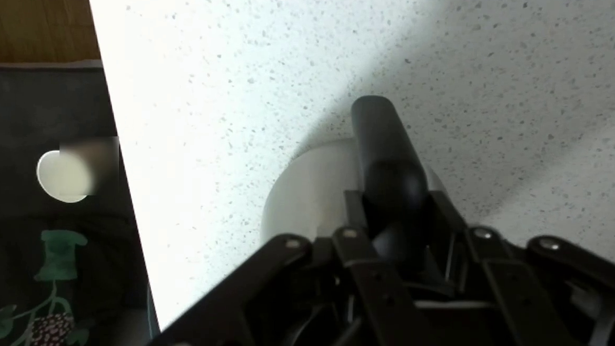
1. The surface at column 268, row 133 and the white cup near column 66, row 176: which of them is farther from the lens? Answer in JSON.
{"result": "white cup near column 66, row 176"}
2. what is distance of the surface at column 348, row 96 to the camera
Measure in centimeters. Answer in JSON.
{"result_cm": 29.9}
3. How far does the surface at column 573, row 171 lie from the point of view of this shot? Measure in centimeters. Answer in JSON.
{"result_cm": 31.4}
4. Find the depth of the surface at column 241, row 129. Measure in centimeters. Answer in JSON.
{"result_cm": 31.3}
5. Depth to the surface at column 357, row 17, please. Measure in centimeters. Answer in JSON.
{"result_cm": 27.8}
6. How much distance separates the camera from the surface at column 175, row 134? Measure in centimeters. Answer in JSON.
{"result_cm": 31.6}
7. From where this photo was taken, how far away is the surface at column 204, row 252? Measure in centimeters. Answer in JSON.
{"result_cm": 35.9}
